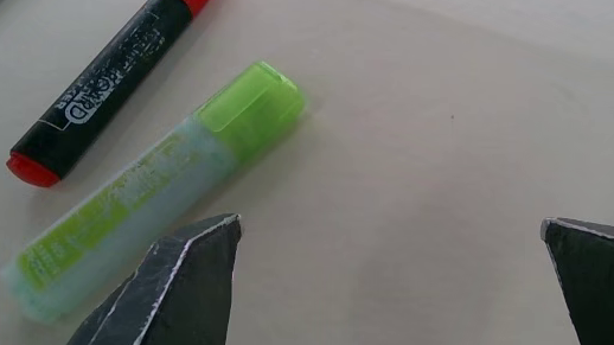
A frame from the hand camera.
The width across the highlighter @ (91, 243) works out to 1.0 inches.
The longest side of the highlighter @ (91, 243) is approximately 4.7 inches.
The range from the camera to the highlighter @ (91, 243) is 6.2 inches.
